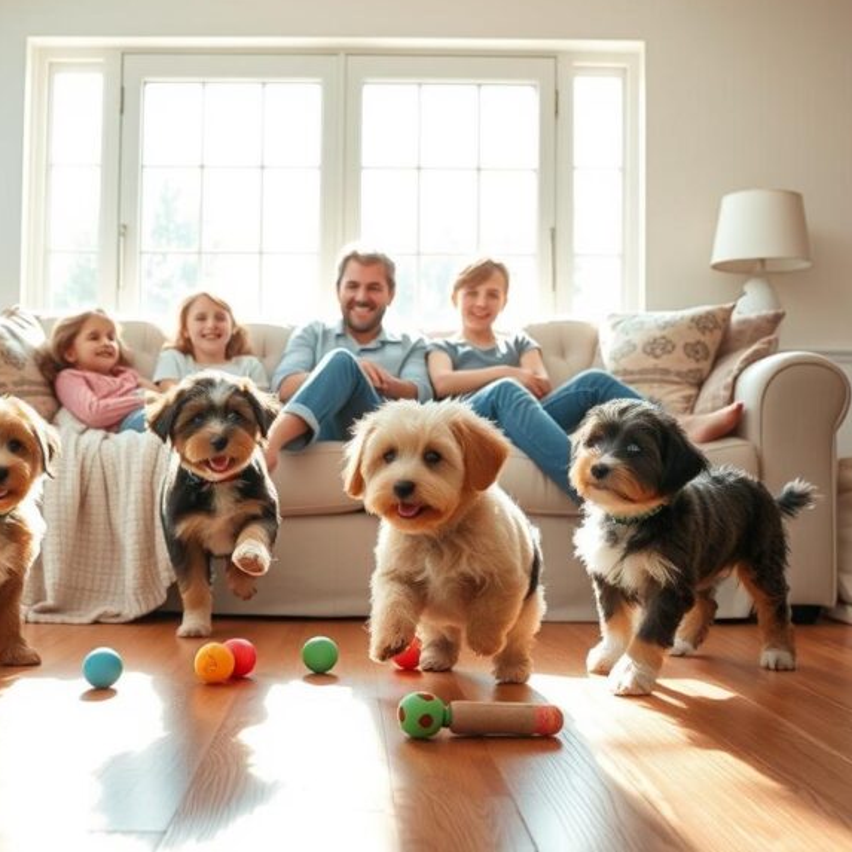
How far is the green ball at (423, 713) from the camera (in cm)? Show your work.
Edge pixels: (397, 715), (450, 715)
Real size ≈ 9.2 cm
Apparent size = 450 − 397 = 53 px
Focal length ≈ 1060 px
Distance from the camera = focal length × real size / apparent size = 1060 × 9.2 / 53 = 184.0 cm
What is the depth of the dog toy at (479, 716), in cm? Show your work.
Edge pixels: (396, 716), (563, 716)
Real size ≈ 29.0 cm
Apparent size = 563 − 396 = 167 px
Distance from the camera = focal length × real size / apparent size = 1060 × 29.0 / 167 = 184.1 cm
